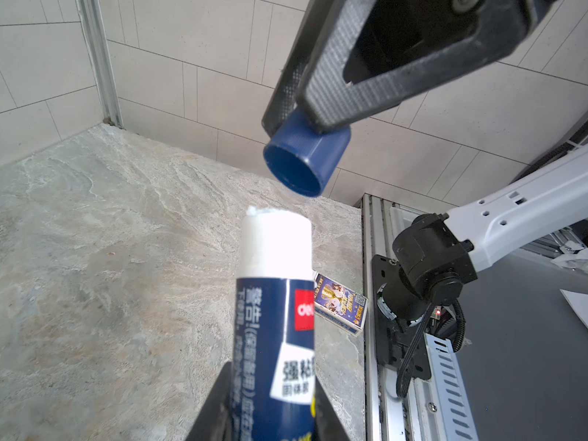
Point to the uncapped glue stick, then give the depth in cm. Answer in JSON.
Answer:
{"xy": [273, 324], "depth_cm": 6.5}

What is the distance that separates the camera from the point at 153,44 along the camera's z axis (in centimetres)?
56.0

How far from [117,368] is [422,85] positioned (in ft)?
1.17

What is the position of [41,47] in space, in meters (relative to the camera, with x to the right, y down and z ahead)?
(-0.520, -0.335, 0.462)

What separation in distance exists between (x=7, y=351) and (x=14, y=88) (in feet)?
1.61

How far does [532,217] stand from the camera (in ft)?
0.96

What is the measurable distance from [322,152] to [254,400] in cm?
7.5

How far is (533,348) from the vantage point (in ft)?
1.46

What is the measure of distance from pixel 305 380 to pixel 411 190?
0.67 metres

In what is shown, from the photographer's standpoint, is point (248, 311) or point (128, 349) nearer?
point (248, 311)

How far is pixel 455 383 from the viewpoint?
357 mm

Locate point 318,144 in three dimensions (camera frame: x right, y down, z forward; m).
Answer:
(0.008, -0.025, 0.090)

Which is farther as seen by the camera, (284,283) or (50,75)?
(50,75)

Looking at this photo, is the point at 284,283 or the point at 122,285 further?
the point at 122,285

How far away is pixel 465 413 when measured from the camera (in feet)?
1.09

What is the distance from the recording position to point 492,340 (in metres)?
0.43

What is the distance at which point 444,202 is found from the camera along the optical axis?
2.188 feet

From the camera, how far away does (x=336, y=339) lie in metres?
0.36
